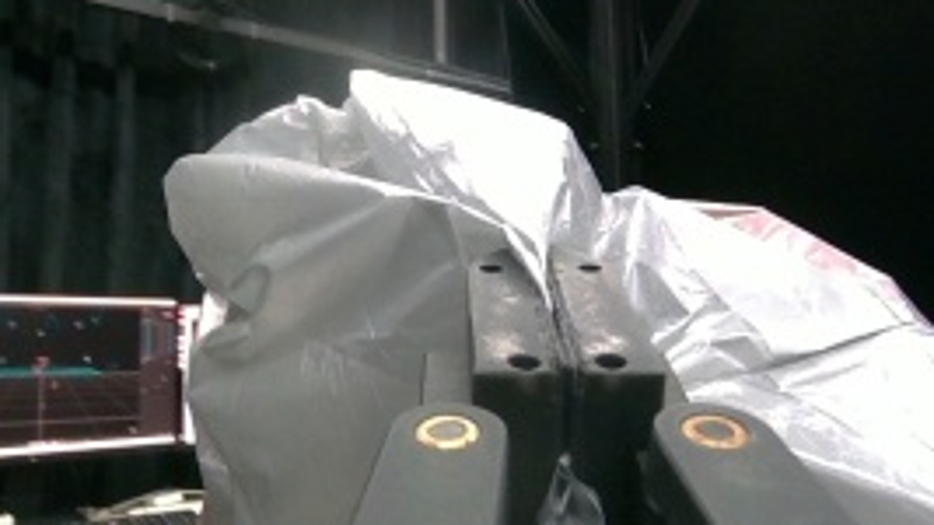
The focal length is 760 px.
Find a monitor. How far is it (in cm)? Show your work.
Location: (26, 376)
Endpoints: (22, 295), (22, 456)
Apparent size = 456 − 295 = 161 px
Real size ≈ 34.1 cm
Distance from the camera = focal length × real size / apparent size = 760 × 34.1 / 161 = 161.0 cm
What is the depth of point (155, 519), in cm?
158.7
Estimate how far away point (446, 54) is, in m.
2.576
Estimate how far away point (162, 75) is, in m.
2.077
